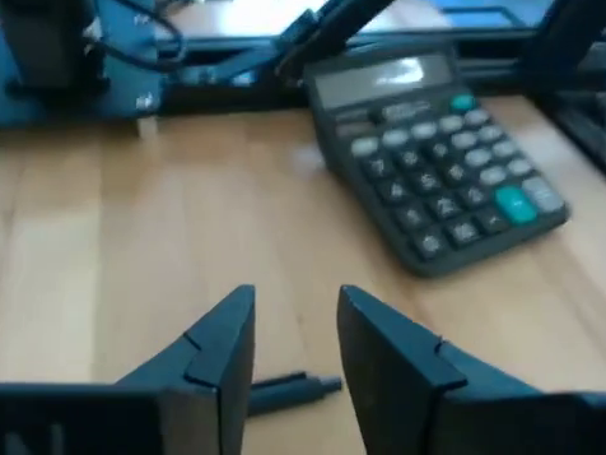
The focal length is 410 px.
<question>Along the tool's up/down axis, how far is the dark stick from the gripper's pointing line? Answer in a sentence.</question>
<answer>Offset is 6.5 cm down.</answer>
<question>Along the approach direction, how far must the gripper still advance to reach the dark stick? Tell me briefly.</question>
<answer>The dark stick: 4.3 cm.</answer>
